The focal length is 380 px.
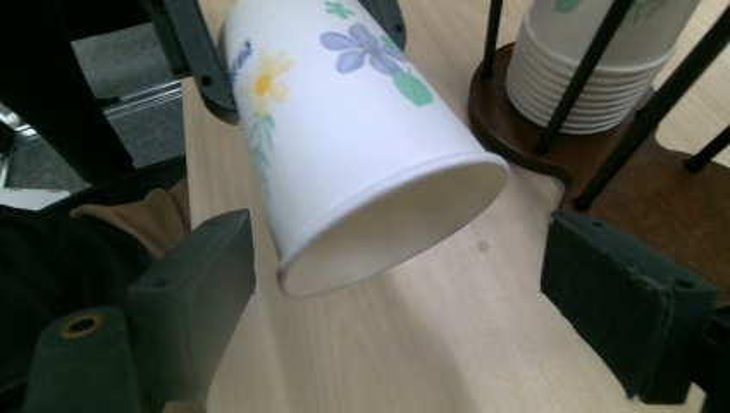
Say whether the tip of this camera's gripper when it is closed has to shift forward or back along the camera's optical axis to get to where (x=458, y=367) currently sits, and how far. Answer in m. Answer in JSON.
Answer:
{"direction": "forward", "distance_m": 0.055}

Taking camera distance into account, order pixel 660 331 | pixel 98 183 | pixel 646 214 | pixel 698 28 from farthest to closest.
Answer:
1. pixel 98 183
2. pixel 698 28
3. pixel 646 214
4. pixel 660 331

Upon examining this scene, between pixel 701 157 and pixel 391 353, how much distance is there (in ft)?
0.594

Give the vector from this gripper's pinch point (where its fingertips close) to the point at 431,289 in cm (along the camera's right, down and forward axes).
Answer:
(2.4, 3.5, 7.3)

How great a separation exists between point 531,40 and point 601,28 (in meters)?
0.050

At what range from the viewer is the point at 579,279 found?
8.3cm

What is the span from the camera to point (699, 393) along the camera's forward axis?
0.154 meters

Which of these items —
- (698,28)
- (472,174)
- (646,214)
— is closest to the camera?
(472,174)

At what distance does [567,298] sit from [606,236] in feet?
0.059

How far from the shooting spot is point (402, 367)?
16.9 cm

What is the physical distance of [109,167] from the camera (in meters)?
0.448

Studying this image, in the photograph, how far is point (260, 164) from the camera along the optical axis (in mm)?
94

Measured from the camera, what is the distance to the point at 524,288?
18.1 centimetres

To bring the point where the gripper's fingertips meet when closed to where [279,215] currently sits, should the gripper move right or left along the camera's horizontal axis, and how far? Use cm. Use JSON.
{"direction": "left", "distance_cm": 2.8}

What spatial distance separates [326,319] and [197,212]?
102 mm

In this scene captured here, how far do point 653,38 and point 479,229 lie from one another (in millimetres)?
113

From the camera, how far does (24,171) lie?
1.126 meters

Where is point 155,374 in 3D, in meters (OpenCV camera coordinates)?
(-0.036, 0.029, 0.064)

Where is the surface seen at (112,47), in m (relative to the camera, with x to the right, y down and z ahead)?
(-0.940, -0.594, 1.387)

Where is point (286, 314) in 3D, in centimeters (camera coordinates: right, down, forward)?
(-3.9, 5.4, 18.6)

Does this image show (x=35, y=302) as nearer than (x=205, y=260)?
No

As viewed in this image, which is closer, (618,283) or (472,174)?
(618,283)

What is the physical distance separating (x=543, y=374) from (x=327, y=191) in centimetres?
14.4

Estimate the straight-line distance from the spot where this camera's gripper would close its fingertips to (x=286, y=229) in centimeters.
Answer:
3.9

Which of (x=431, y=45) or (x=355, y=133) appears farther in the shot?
(x=431, y=45)

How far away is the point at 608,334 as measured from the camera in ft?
0.243

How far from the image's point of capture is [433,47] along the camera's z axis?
273 mm
